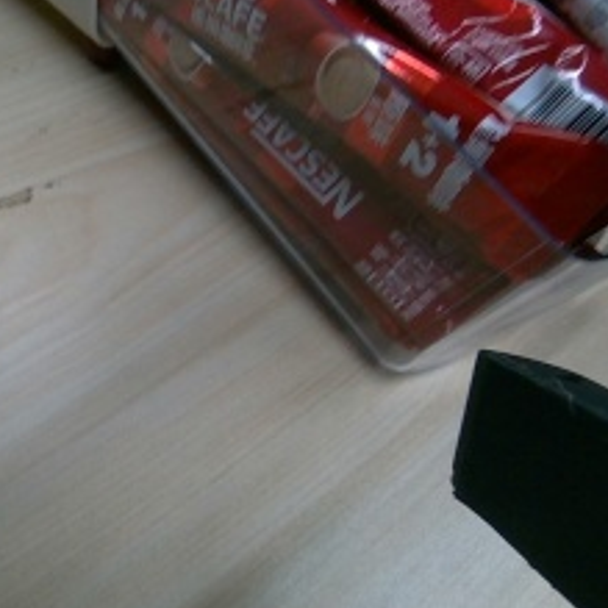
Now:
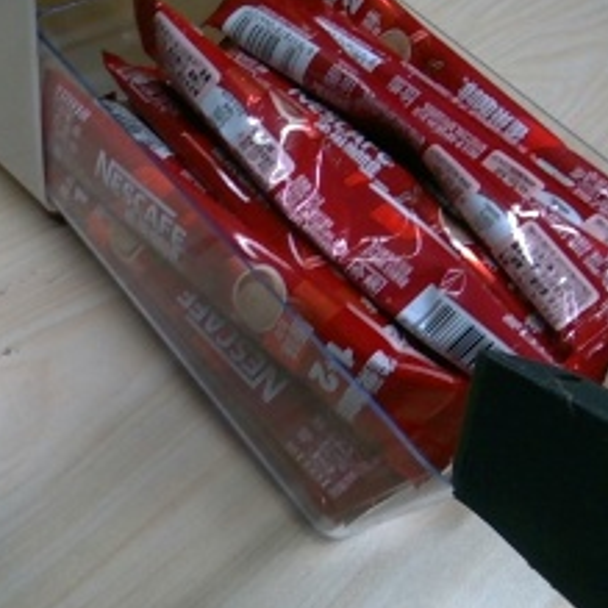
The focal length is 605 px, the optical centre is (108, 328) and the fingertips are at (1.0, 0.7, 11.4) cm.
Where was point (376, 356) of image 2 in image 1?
[485, 122]
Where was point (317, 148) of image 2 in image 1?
out of view
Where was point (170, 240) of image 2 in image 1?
[245, 31]
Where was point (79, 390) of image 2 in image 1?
[126, 224]
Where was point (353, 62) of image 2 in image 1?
out of view
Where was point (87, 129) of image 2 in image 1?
out of view
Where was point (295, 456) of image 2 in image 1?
[366, 277]
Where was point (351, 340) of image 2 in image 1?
[456, 108]
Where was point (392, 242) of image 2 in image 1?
[500, 23]
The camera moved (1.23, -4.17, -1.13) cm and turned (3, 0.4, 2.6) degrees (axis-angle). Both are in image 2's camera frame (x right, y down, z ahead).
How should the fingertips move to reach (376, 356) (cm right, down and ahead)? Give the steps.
Same point in image 1: (485, 122)
Lens distortion: small
Without the rotation = (485, 122) rotated by (-3, -0.4, -2.6) degrees = (464, 141)
Shift in y = 141 − 356 = -215 px
Pixels from centre = 141 − 328 = -187 px
Depth = (focal length × move down − pixels from centre × move ahead) ÷ shift = (605 × (-4.17) − (-187) × (-1.13)) ÷ (-215) = (-2522.85 − 211.31) ÷ (-215) = -2734.16 ÷ (-215) = 12.7 cm
Right of the camera = (x − centre x) × depth ÷ focal length = (376 − 108) × 12.7 ÷ 605 = 5.6 cm
Down from the camera = (y − centre y) × depth ÷ focal length = (356 − 328) × 12.7 ÷ 605 = 0.6 cm
Offset = (right, down, depth) − fingertips = (5.6, 0.6, 12.7) − (1.0, 0.7, 11.4) = (4.6, -0.1, 1.3) cm
Between the fingers? maybe
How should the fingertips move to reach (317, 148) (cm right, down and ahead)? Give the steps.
Same point in image 1: out of view, so can't triangulate
Depth ≈ 15.4 cm
Right of the camera = (x − centre x) × depth ÷ focal length = (317 − 108) × 15.4 ÷ 605 = 5.3 cm
Down from the camera = (y − centre y) × depth ÷ focal length = (148 − 328) × 15.4 ÷ 605 = -4.6 cm
Offset = (right, down, depth) − fingertips = (5.3, -4.6, 15.4) − (1.0, 0.7, 11.4) = (4.3, -5.3, 4.0) cm
Between the fingers? no
